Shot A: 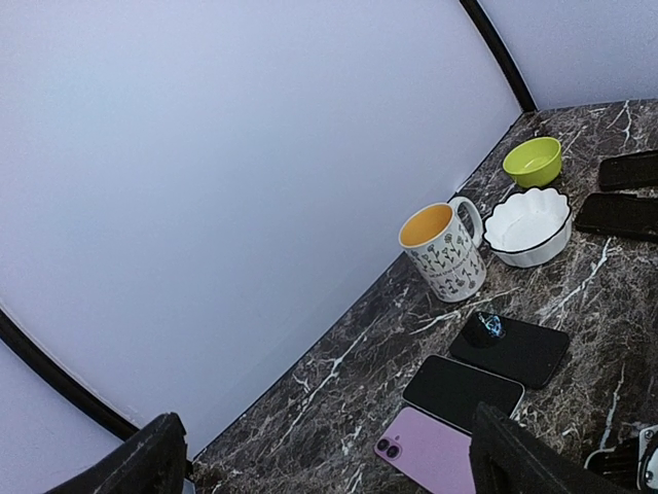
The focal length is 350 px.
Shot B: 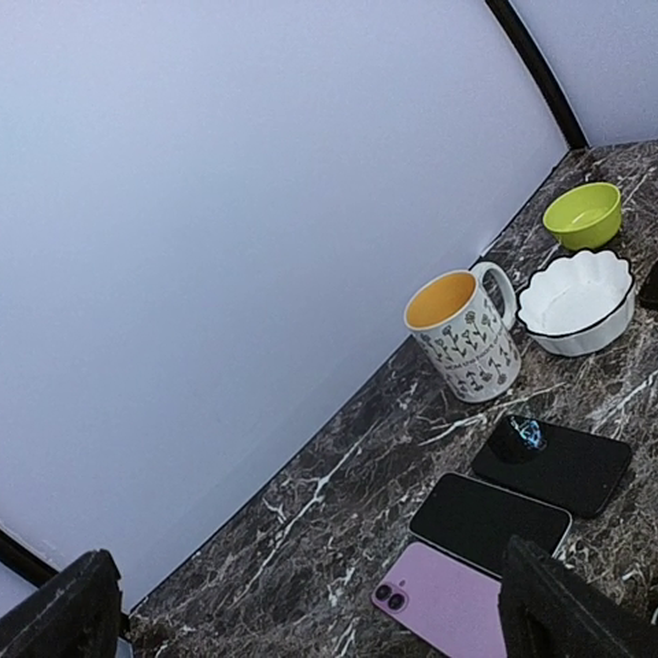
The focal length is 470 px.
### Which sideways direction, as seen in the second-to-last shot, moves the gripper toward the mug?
right

